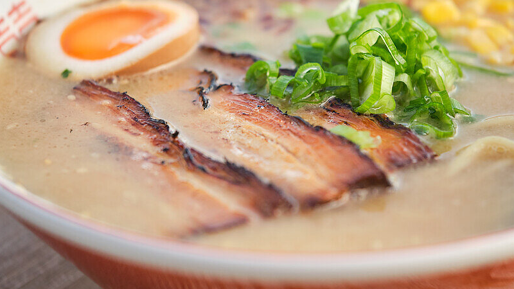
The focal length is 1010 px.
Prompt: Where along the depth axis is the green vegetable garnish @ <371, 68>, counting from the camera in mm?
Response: Around 276 mm

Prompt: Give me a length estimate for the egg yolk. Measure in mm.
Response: Around 35 mm

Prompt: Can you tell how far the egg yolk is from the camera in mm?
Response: Around 316 mm

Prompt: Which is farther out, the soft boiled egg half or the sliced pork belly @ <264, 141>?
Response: The soft boiled egg half

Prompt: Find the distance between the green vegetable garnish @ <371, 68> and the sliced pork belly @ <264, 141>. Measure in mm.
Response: Around 38 mm

